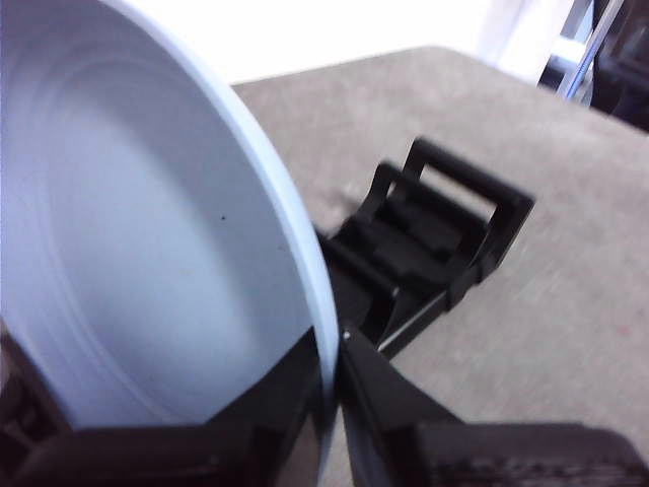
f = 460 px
Q: What's the straight distance from the blue plate @ (153, 255) over to the rack @ (435, 234) in mm? Reply in plain English.
A: The straight-line distance between the blue plate @ (153, 255) and the rack @ (435, 234) is 287 mm.
Q: The rack @ (435, 234): less than 220 mm from camera?
A: No
Q: Of the blue plate @ (153, 255) and the spot at pixel (528, 342), which is a longer way from the camera? Reply in plain English.
A: Ranking the blue plate @ (153, 255) and the spot at pixel (528, 342) by depth, the farther comes out as the spot at pixel (528, 342).
Q: Camera-wise, the spot at pixel (603, 168) or the spot at pixel (589, 230), which is closer? Reply in plain English.
A: Of the two, the spot at pixel (603, 168) and the spot at pixel (589, 230), the one nearest the camera is the spot at pixel (589, 230).
Q: Distance of the spot at pixel (503, 212) from the lens in mm? Reply in plain English.
A: Seen from the camera, the spot at pixel (503, 212) lies at a depth of 381 mm.
